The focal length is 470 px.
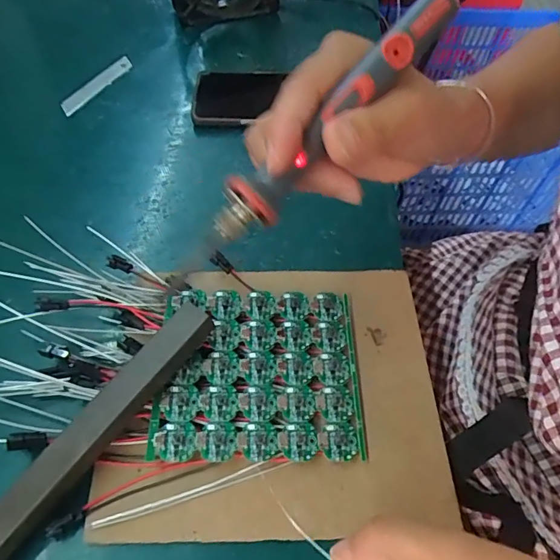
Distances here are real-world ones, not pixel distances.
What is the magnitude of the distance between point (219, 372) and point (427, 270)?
279mm

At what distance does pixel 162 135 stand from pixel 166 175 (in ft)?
0.18

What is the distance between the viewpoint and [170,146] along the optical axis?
41.7 centimetres

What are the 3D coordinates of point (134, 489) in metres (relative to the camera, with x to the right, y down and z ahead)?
(-0.079, 0.114, 0.253)

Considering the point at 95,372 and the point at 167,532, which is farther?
the point at 95,372

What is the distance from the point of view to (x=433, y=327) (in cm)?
43.0

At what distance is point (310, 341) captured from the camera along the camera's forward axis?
0.970 ft

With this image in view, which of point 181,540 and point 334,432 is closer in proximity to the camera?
point 181,540

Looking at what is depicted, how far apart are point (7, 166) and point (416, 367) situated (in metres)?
0.37

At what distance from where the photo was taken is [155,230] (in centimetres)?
36.0

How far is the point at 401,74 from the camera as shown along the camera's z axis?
0.700ft

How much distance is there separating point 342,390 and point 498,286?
0.567ft

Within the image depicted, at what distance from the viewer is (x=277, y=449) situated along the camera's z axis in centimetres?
25.8

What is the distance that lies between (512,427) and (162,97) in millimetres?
419

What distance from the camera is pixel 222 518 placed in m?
0.25

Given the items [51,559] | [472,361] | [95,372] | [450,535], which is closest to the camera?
[450,535]

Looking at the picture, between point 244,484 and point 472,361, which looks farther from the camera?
point 472,361

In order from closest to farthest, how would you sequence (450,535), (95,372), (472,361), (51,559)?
(450,535) < (51,559) < (95,372) < (472,361)

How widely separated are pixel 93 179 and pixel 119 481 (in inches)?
9.91

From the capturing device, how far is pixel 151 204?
14.89 inches

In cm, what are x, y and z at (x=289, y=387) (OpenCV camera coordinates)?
(0.6, 6.4, 27.8)

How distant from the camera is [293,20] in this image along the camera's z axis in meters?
0.53

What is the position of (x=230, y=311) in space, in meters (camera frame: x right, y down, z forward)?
(-0.032, 0.021, 0.304)
